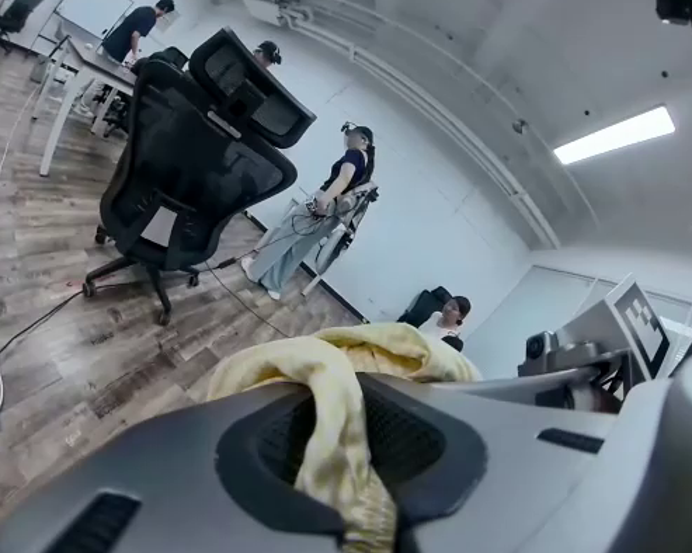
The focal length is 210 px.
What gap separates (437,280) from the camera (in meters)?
2.852

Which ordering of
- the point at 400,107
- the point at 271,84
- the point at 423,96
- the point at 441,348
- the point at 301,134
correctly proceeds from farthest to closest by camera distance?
the point at 400,107 → the point at 423,96 → the point at 301,134 → the point at 271,84 → the point at 441,348

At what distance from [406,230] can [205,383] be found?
8.817 feet

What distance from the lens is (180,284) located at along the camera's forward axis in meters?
1.043

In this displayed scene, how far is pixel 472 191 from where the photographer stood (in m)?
2.639

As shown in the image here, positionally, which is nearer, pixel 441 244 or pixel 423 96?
pixel 423 96

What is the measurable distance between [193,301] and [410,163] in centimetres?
288.6

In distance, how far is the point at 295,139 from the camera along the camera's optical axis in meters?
0.495

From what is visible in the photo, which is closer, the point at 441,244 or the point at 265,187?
the point at 265,187

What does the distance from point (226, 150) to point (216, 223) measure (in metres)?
0.323

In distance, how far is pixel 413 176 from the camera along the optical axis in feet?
8.667

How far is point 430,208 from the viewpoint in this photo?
2709 mm

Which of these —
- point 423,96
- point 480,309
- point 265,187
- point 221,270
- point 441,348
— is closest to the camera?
point 441,348

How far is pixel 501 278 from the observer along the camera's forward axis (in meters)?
2.790

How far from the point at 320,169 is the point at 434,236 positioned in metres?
1.803

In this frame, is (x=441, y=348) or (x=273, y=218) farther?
(x=273, y=218)

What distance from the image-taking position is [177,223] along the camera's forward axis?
1.894 ft

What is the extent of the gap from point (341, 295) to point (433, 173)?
212.3 centimetres

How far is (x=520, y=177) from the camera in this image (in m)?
2.240

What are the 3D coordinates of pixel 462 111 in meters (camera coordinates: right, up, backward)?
(1.530, 2.140, -2.137)

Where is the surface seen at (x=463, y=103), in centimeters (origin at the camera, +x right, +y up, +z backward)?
(156.4, 227.0, -210.4)

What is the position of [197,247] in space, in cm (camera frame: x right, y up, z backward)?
(-58.3, 11.1, -72.6)

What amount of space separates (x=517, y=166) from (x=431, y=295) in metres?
2.155
